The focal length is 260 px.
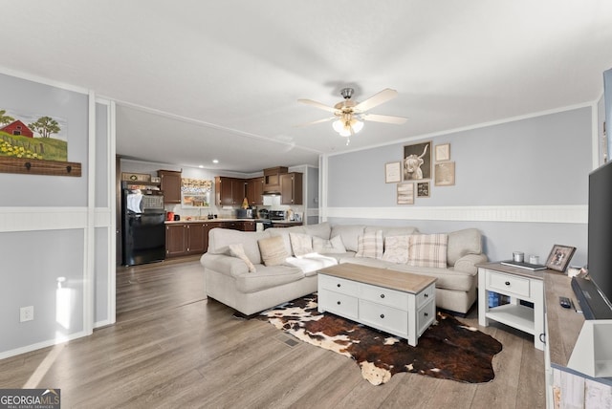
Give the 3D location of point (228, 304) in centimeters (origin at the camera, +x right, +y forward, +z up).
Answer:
(-95, 312, -121)

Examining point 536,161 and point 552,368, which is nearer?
point 552,368

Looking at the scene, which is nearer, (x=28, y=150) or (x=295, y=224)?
(x=28, y=150)

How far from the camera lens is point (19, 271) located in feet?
7.28

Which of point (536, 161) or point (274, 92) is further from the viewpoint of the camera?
point (536, 161)

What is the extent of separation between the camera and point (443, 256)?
135 inches

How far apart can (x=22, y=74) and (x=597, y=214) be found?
166 inches

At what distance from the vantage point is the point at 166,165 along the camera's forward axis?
22.2ft

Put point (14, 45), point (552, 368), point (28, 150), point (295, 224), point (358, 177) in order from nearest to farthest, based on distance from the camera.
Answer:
point (552, 368)
point (14, 45)
point (28, 150)
point (358, 177)
point (295, 224)

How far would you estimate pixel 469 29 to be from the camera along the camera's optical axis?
1.64 metres

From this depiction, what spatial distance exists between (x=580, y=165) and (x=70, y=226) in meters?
5.42

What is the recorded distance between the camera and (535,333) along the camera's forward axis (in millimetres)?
2307

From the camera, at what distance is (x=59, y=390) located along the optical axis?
177 cm

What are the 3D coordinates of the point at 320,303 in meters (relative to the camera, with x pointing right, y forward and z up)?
(0.18, 3.04, -1.17)

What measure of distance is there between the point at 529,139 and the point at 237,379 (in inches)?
163

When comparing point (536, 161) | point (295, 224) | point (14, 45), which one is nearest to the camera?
point (14, 45)

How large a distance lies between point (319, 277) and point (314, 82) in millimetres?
2119

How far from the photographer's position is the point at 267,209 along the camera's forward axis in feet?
26.4

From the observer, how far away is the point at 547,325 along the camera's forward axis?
48.8 inches

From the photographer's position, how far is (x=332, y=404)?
166 cm

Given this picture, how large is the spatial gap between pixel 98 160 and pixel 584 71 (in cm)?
460

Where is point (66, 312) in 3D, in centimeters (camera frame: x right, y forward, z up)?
(-226, 242, -102)

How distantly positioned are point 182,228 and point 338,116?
549cm
